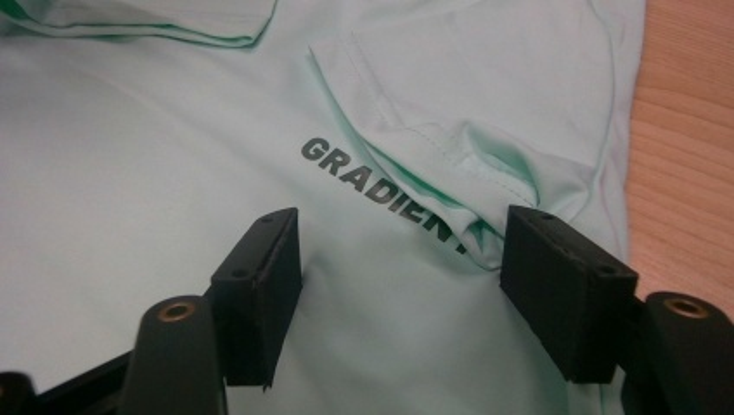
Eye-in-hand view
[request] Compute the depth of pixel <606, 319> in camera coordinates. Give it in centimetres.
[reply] 6.3 centimetres or so.
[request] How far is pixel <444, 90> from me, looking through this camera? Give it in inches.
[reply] 5.6 inches.
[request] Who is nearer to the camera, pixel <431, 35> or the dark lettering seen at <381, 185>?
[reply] The dark lettering seen at <381, 185> is nearer the lens.
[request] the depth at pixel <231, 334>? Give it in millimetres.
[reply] About 64 millimetres from the camera.
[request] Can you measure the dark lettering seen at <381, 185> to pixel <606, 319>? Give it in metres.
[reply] They're about 0.060 metres apart.
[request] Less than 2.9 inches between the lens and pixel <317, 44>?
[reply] nope
